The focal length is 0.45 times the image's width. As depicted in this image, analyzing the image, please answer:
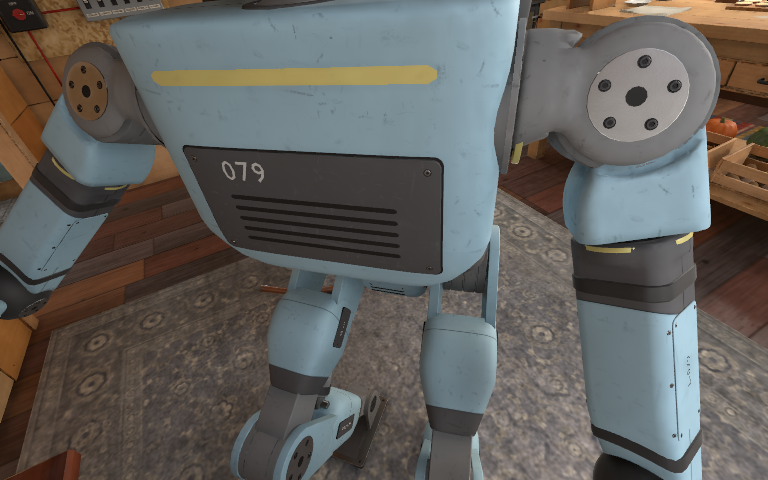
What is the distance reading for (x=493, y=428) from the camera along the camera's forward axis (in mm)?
1162

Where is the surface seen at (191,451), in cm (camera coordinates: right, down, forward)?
(-63.1, 69.3, 119.0)

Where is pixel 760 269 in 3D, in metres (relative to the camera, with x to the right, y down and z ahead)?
(1.634, 0.128, 1.576)

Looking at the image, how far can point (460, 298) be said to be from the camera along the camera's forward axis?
159.4cm

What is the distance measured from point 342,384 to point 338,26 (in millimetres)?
1263

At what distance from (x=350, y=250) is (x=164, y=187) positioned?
9.146 ft

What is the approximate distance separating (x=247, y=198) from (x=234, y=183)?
21 millimetres

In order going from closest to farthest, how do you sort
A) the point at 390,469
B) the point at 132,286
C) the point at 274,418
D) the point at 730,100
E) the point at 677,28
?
the point at 677,28, the point at 274,418, the point at 390,469, the point at 132,286, the point at 730,100

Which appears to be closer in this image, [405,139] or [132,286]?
[405,139]

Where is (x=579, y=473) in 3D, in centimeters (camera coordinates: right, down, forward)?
(56.3, 67.2, 104.5)

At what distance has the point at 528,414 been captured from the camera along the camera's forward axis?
1.19m

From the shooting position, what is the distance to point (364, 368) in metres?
1.37

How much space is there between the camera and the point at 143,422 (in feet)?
4.21

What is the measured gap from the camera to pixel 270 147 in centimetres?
36.4

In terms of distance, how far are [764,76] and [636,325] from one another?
172.8 cm

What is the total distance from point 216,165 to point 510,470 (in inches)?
45.43

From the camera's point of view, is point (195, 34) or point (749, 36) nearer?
point (195, 34)

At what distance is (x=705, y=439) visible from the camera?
1084 millimetres

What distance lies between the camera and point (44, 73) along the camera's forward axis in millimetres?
2503

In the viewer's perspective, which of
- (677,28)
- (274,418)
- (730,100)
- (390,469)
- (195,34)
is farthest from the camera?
(730,100)

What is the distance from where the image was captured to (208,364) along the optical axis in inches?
56.90

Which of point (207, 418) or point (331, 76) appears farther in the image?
point (207, 418)

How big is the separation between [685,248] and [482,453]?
3.369 feet
